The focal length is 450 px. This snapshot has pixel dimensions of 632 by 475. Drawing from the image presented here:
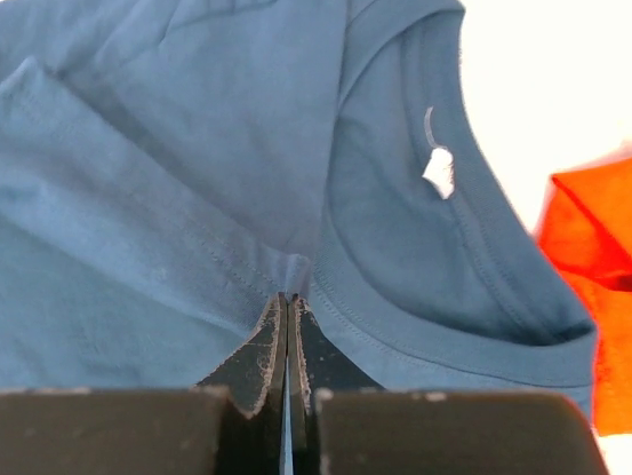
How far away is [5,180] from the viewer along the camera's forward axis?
8.20 inches

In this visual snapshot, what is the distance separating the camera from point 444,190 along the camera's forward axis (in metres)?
0.212

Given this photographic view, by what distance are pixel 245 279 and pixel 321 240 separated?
42 millimetres

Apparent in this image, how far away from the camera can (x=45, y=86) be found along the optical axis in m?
0.216

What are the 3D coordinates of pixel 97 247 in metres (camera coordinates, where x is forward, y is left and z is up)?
(0.206, 0.104, -0.005)

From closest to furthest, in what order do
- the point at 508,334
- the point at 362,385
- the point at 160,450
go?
the point at 160,450 → the point at 362,385 → the point at 508,334

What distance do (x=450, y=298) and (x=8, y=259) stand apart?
223 mm

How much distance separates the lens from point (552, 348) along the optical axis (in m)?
0.191

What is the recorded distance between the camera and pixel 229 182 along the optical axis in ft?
0.708

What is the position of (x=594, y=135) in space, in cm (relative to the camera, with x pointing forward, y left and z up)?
(21.1, -12.8, 4.7)

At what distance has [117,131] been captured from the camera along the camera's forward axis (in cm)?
21.6

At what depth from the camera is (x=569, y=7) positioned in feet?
0.702

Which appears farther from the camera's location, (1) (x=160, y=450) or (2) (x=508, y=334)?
(2) (x=508, y=334)

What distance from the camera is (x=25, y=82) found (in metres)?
0.216

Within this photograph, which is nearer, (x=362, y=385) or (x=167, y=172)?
(x=362, y=385)

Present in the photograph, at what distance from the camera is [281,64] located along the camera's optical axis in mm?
217

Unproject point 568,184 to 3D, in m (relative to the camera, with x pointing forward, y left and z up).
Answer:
(0.205, -0.113, 0.024)

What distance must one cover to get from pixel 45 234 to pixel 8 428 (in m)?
0.216

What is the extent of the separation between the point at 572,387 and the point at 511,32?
16.2 cm

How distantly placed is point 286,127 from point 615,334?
0.558ft

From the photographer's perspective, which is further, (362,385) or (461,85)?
(461,85)

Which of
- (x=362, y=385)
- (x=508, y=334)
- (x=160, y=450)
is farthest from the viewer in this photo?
(x=508, y=334)

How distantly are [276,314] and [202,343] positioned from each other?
0.104 m
